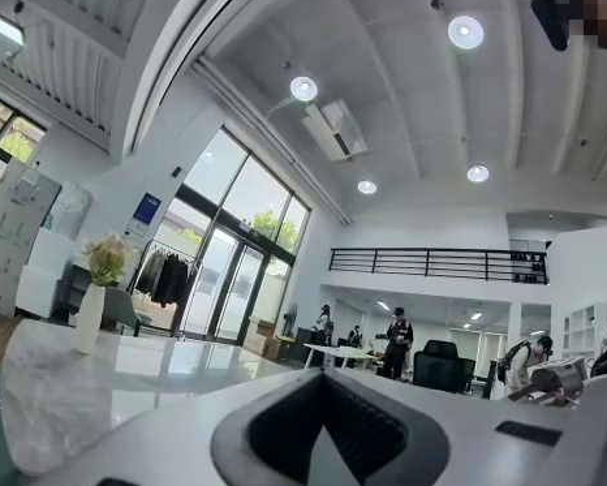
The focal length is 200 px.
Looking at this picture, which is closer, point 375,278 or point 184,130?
point 184,130

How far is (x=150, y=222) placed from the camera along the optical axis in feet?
9.51

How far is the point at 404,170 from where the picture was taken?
18.121ft

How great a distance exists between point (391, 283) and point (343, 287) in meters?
1.46

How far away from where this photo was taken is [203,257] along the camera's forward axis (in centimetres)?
387.7

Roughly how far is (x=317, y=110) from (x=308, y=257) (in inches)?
148.52

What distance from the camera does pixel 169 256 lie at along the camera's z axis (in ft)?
9.75

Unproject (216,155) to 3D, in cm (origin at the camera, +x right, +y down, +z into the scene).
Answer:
(-193.5, -198.6, 421.5)

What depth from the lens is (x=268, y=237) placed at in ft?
17.06

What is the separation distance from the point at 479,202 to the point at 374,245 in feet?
11.33

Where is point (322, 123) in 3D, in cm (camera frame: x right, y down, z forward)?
(38.7, -274.2, 424.7)

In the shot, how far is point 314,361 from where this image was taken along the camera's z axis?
14.578 feet

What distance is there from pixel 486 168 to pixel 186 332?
7.31m

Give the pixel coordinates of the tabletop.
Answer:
(99, 379)

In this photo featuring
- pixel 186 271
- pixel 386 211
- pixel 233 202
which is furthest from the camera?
pixel 386 211

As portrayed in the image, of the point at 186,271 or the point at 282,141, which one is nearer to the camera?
the point at 186,271

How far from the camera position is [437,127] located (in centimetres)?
408.9

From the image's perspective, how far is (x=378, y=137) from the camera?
196.57 inches
